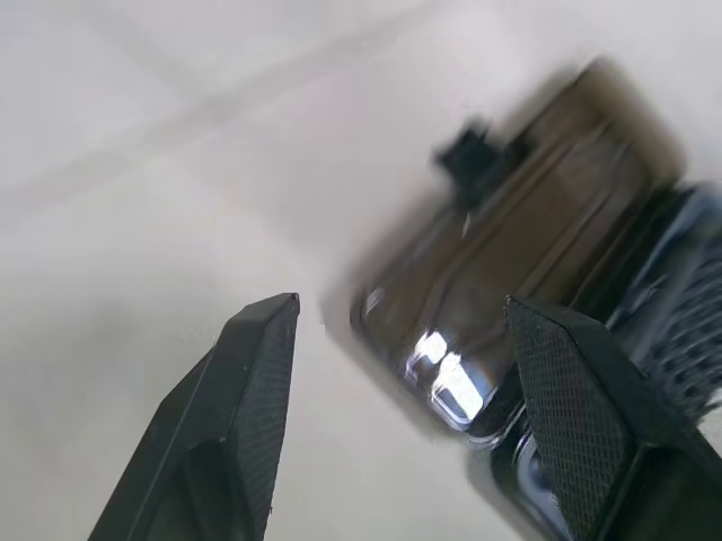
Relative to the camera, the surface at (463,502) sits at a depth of 18 cm.
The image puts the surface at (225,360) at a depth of 7 cm.
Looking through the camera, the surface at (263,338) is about 8 cm away.
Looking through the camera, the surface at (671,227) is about 22 cm away.
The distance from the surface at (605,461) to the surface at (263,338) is 6 cm.
